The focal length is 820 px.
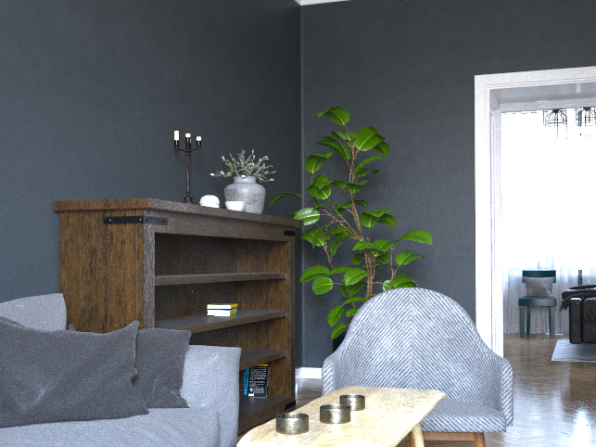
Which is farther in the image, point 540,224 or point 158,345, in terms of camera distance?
point 540,224

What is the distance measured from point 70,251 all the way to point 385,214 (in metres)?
2.45

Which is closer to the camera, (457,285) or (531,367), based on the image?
(457,285)

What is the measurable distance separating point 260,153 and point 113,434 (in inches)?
139

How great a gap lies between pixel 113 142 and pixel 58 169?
46cm

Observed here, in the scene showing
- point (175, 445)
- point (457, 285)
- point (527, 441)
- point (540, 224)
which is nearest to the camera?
point (175, 445)

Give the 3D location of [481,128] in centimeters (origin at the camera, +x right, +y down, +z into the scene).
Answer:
(135, -70, 605)

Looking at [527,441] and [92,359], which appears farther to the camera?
[527,441]

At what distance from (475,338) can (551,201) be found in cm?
773

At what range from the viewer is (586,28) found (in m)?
5.88

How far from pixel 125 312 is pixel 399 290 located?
112 cm

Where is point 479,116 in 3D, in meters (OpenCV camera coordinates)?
(1.33, -0.78, 6.06)

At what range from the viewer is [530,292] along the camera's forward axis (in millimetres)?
9947

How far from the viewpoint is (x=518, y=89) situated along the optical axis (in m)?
6.36

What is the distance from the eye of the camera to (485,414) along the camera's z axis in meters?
2.68

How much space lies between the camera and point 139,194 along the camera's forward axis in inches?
163

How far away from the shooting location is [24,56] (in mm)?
3328

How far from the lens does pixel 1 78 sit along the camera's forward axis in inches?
126

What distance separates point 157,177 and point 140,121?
0.32 metres

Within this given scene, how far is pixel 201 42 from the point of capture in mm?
4876

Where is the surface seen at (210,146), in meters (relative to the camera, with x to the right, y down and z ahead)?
(-0.52, -0.46, 4.96)

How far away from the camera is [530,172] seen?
1032cm

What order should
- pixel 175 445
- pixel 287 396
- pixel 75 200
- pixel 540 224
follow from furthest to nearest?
1. pixel 540 224
2. pixel 287 396
3. pixel 75 200
4. pixel 175 445
